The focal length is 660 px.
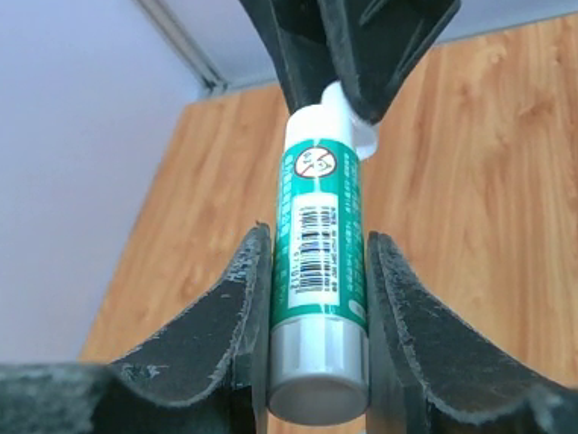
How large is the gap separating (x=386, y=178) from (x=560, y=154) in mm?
207

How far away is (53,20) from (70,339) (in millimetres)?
435

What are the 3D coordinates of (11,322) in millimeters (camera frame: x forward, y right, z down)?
(828, -335, 126)

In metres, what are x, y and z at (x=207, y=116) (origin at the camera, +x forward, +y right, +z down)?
(1.079, -0.133, -0.167)

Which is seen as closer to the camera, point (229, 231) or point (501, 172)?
point (501, 172)

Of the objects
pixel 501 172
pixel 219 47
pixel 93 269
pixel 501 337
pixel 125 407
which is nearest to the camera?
pixel 125 407

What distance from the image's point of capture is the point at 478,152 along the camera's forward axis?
2.459 feet

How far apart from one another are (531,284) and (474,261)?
2.60 inches

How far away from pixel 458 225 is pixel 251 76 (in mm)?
576

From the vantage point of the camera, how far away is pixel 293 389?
0.227ft

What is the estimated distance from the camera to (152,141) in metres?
1.058

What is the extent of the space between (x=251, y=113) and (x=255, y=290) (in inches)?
36.59

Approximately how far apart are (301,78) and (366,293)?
128 millimetres

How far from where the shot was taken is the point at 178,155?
105.1 centimetres

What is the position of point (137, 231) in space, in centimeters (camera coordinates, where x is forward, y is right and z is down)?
(98.9, -22.2, 2.0)

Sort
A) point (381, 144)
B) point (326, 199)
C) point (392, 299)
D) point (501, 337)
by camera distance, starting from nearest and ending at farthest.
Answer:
point (392, 299)
point (326, 199)
point (501, 337)
point (381, 144)

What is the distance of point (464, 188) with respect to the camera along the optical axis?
0.731 meters

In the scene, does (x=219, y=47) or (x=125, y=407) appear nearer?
(x=125, y=407)

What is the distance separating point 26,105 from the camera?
864 millimetres

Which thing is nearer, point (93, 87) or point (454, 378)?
point (454, 378)

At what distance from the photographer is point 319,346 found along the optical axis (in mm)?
86

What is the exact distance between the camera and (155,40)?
42.54 inches

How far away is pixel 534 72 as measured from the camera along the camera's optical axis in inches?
30.65
